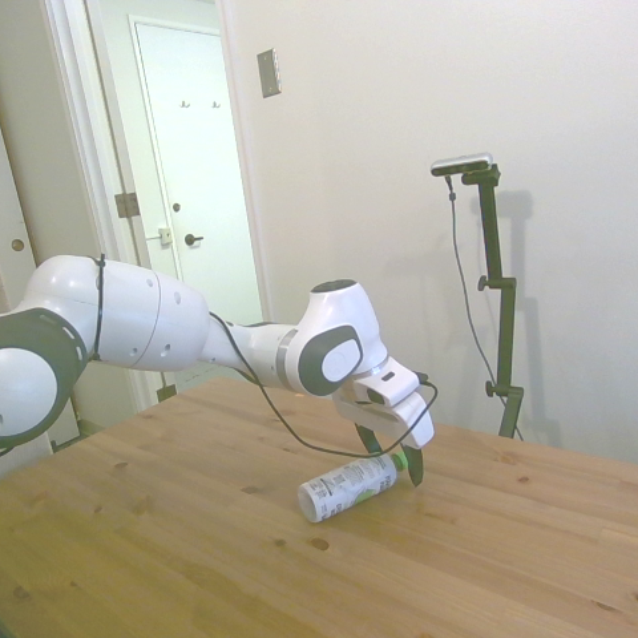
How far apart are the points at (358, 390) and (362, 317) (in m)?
0.110
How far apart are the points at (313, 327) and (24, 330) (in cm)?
36.9
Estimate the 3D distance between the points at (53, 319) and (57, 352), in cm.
3.5
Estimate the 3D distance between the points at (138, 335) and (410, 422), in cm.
39.9
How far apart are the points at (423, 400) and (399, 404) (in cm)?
3.6
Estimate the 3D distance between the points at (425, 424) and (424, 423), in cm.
0.3
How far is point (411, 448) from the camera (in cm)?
78.2
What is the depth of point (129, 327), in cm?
50.8
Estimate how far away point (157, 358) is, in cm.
53.8
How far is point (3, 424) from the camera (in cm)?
39.5
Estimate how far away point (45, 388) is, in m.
0.414
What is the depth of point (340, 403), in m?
0.878
